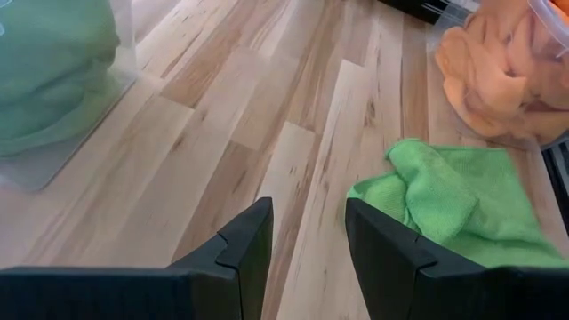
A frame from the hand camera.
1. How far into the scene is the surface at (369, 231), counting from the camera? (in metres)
Roughly 0.081 m.
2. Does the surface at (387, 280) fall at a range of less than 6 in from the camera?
Yep
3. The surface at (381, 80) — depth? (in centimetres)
Approximately 39.4 cm.
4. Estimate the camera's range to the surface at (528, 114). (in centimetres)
Close to 34.9 cm.
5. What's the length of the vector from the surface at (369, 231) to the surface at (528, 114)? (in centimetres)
Around 39.0 cm.
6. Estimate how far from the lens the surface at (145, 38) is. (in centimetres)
Depth: 31.8 cm.
